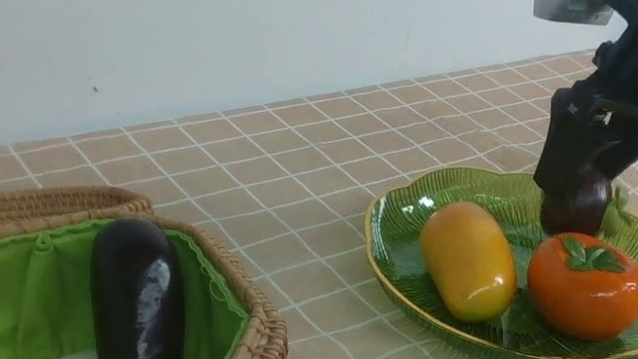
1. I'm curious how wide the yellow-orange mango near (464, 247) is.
Just about 2.3 inches.
